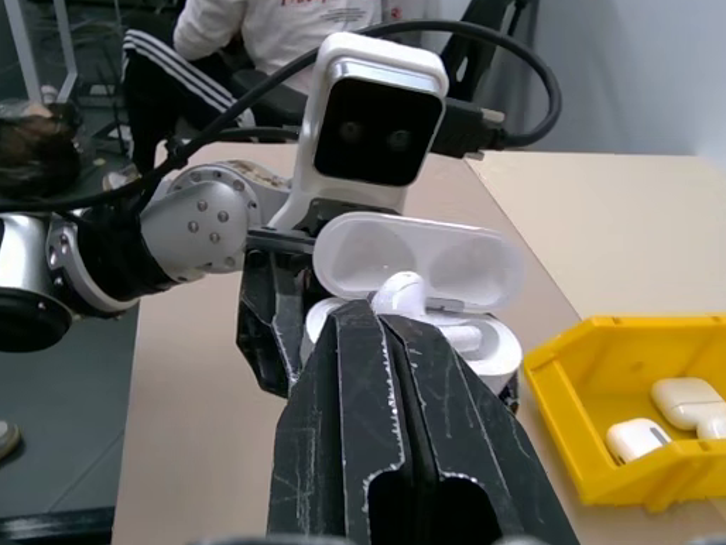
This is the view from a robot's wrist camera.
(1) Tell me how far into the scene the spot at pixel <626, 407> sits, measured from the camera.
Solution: 43.2 centimeters
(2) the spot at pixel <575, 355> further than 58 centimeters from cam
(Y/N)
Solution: N
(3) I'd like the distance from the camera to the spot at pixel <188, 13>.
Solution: 117.6 centimeters
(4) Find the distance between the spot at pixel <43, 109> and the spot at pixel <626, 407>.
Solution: 165.6 centimeters
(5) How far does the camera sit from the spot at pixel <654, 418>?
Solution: 43.0 centimeters
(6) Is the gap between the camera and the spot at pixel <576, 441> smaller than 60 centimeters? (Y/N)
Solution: Y
